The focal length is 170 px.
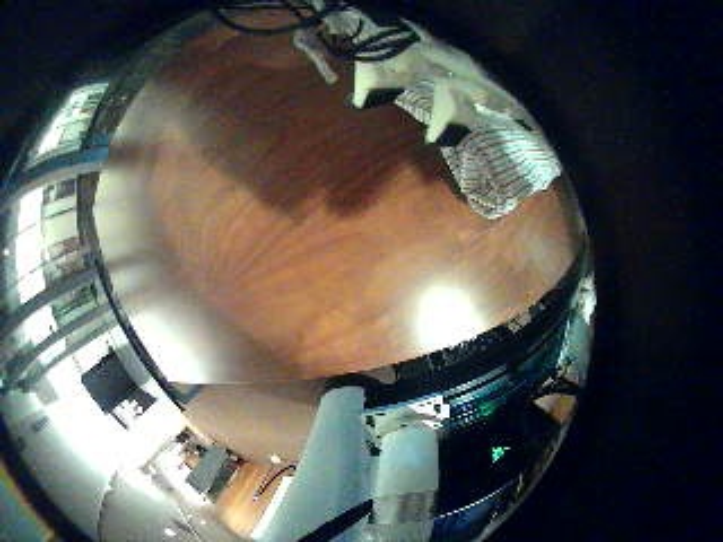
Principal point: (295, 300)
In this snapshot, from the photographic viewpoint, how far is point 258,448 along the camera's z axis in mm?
2532

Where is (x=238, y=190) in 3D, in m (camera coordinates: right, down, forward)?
(-0.043, -0.084, 0.112)

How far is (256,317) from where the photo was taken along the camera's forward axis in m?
0.154

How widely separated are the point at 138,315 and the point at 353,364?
0.419 m

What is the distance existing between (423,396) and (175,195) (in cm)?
39.0

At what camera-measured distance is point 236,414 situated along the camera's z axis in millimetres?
2091

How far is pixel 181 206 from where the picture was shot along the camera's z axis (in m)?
0.136

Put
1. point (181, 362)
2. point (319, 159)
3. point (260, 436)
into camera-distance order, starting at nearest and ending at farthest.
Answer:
point (319, 159) < point (181, 362) < point (260, 436)

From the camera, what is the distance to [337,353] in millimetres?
137

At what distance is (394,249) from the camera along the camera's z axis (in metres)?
0.092

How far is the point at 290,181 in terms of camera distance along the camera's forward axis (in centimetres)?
9.8

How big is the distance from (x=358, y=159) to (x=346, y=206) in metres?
0.031

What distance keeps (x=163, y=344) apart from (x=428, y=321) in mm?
402

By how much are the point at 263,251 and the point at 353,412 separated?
39.91 inches

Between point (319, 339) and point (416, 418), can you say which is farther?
point (416, 418)

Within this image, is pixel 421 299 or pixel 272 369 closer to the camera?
pixel 421 299

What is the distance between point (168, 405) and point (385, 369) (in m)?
5.884

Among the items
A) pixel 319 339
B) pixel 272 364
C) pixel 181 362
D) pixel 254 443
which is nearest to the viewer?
pixel 319 339

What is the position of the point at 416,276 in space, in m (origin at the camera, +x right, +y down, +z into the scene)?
(0.078, -0.015, 0.093)

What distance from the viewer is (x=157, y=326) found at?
0.259 m

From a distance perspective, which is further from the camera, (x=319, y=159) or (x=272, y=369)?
(x=272, y=369)

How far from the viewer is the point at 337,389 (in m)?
1.029

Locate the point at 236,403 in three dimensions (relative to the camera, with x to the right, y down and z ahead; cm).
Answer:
(-74.9, 132.8, 191.2)
